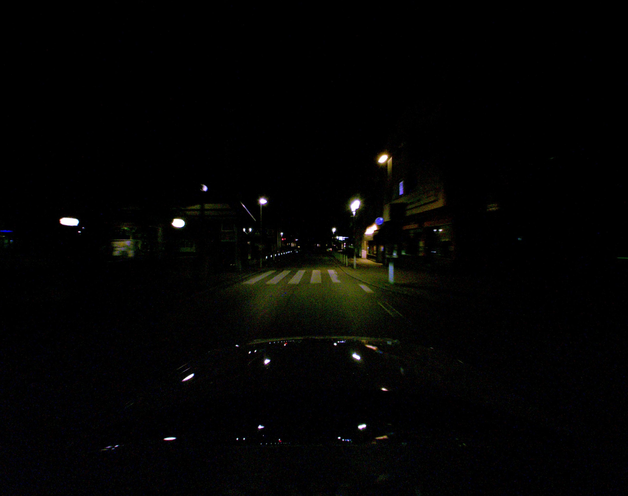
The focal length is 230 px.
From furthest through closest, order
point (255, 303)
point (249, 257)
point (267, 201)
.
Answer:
1. point (249, 257)
2. point (267, 201)
3. point (255, 303)

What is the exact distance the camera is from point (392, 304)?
620cm

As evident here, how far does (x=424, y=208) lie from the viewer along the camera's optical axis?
482 inches

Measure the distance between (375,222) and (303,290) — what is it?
15.9 meters

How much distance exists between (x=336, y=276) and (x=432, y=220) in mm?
6422

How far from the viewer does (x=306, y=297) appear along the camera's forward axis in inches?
287

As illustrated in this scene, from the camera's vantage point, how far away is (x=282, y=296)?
24.5 ft

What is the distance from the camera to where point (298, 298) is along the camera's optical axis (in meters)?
7.21

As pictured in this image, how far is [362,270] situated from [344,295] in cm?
729

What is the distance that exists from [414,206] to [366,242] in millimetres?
15708

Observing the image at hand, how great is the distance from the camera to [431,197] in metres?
11.4

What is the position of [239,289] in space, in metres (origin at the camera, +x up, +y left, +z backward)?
(-1.63, 3.05, -9.02)

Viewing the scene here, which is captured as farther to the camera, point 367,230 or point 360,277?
point 367,230

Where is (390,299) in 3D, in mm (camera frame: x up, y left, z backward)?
(-1504, -2056, -6709)

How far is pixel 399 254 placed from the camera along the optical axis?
1815 centimetres

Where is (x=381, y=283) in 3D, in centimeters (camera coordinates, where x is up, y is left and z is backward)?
(-146, -253, -937)

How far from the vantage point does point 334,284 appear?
958 cm

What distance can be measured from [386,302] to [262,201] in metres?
13.9

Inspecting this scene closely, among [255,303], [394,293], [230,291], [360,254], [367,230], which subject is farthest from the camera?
[360,254]

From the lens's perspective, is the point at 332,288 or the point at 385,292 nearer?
the point at 385,292

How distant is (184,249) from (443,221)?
49.4 metres

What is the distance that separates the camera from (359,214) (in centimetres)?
3715

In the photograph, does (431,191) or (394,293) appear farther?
(431,191)
